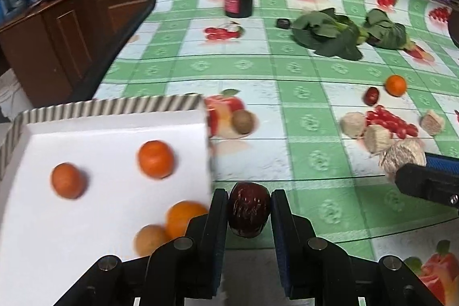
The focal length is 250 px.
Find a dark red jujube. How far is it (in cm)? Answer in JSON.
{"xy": [248, 207], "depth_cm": 11.2}
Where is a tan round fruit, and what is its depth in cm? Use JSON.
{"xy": [149, 239], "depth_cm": 14.7}
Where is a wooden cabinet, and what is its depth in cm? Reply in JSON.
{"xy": [62, 28], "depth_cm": 93.2}
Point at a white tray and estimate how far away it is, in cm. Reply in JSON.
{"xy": [98, 133], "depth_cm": 22.5}
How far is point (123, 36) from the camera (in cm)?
37.3
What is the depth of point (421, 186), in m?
0.11
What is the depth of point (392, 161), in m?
0.13
